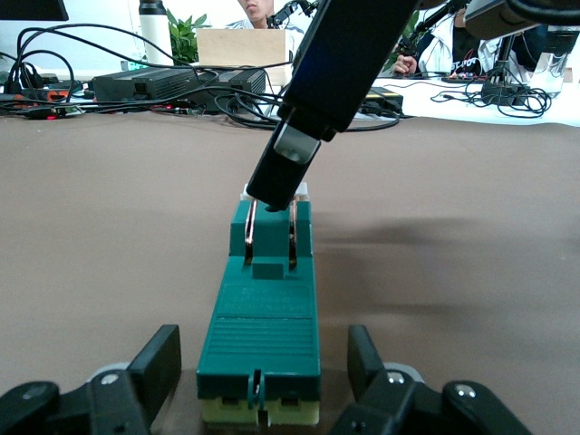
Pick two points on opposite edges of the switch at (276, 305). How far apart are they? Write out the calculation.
Real size ≈ 4.3 cm
Edges: (214, 307), (316, 304)
Size in the image = √((316 - 214)² + (307 - 304)²) = 102 px
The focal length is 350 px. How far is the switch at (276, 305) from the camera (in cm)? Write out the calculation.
Depth = focal length · real size / size in the image = 350 · 4.3 / 102 = 14.8 cm
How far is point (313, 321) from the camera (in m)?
0.141
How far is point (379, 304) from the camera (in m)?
0.192
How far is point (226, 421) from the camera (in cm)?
12.9
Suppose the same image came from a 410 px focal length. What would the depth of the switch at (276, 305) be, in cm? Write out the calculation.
Depth = focal length · real size / size in the image = 410 · 4.3 / 102 = 17.3 cm
